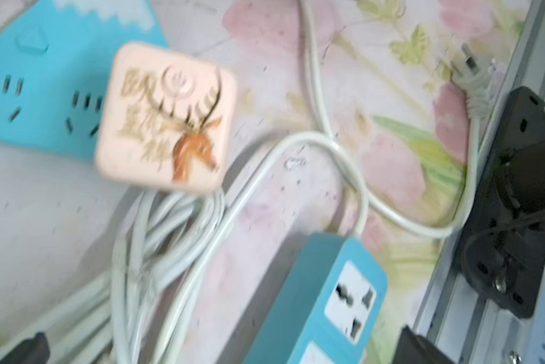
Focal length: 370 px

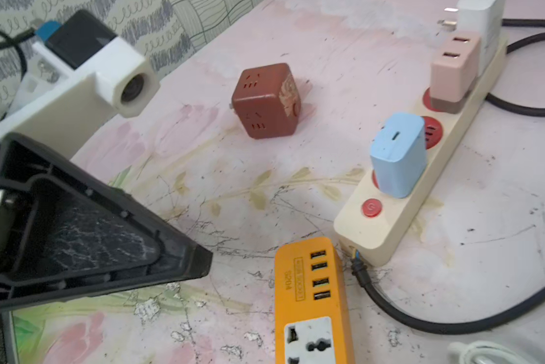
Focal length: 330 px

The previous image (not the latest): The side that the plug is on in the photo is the left.
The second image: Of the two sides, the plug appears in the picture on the right.
